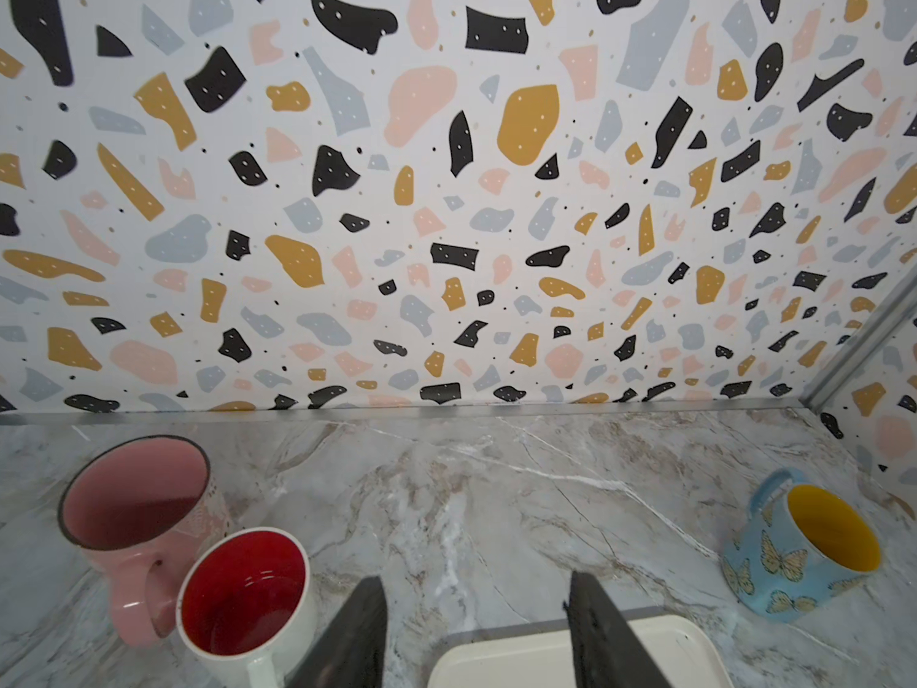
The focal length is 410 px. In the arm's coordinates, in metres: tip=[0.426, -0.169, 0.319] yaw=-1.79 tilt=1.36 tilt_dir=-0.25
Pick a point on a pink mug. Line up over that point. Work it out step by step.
Pink mug: pixel (134, 489)
Spot straight below the gripper: below the picture
Offset right in the picture ≈ -0.236 m
Offset up in the picture ≈ 0.150 m
Picture right, in the arm's axes = (cos(yaw), sin(yaw)) = (cos(-1.79), sin(-1.79)) = (-0.217, -0.976)
Picture up, in the arm's axes = (-sin(yaw), cos(yaw)) = (0.976, -0.217)
Move = offset right × picture right + offset up × picture up = -0.236 × (-0.217, -0.976) + 0.150 × (0.976, -0.217) = (0.198, 0.198) m
Target = tip + move = (0.426, -0.169) + (0.198, 0.198) = (0.624, 0.029) m
Distance to move = √(0.198² + 0.198²) = 0.280 m
Lined up to begin with (within 0.02 m)? 0.280 ≥ 0.02, so no
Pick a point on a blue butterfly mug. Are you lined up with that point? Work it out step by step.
Blue butterfly mug: pixel (791, 552)
Spot straight below the gripper: below the picture
Offset right in the picture ≈ 0.323 m
Offset up in the picture ≈ 0.149 m
Picture right, in the arm's axes = (cos(yaw), sin(yaw)) = (cos(-1.79), sin(-1.79)) = (-0.217, -0.976)
Picture up, in the arm's axes = (-sin(yaw), cos(yaw)) = (0.976, -0.217)
Move = offset right × picture right + offset up × picture up = 0.323 × (-0.217, -0.976) + 0.149 × (0.976, -0.217) = (0.075, -0.348) m
Target = tip + move = (0.426, -0.169) + (0.075, -0.348) = (0.501, -0.517) m
Distance to move = √(0.075² + (-0.348)²) = 0.356 m
Lined up (within 0.02 m)? 0.356 ≥ 0.02, so no
